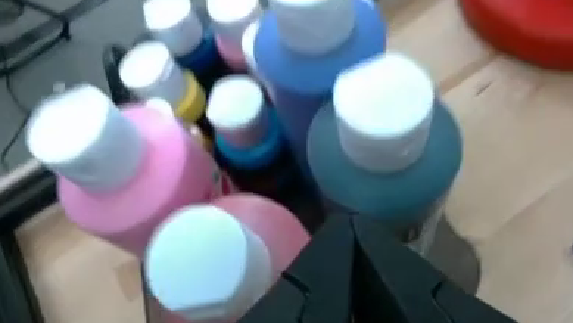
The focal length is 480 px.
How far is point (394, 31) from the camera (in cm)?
34.4
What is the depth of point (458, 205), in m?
0.281
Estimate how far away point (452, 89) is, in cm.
31.6
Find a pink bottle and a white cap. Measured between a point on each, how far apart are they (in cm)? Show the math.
Pink bottle: at (134, 170), depth ≈ 15.7 cm
White cap: at (383, 90), depth ≈ 13.0 cm
Gap across the image ≈ 8.0 cm
Depth gap = 15.7 − 13.0 = 2.7 cm
Total distance = √(gap across the image² + depth gap²) = √(8.0² + 2.7²) = 8.4 cm
